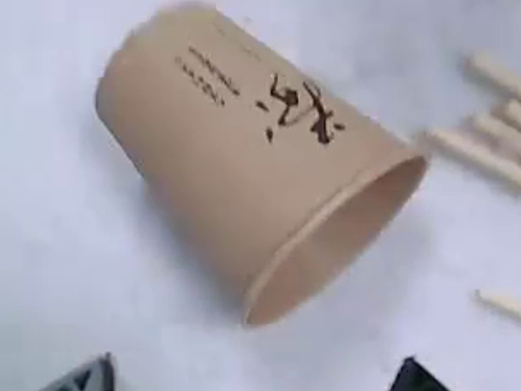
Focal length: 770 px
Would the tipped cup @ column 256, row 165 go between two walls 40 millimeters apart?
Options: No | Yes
No
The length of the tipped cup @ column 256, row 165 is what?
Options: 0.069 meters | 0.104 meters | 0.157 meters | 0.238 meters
0.104 meters
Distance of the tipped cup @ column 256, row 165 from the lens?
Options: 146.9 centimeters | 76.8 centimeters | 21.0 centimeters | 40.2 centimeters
21.0 centimeters
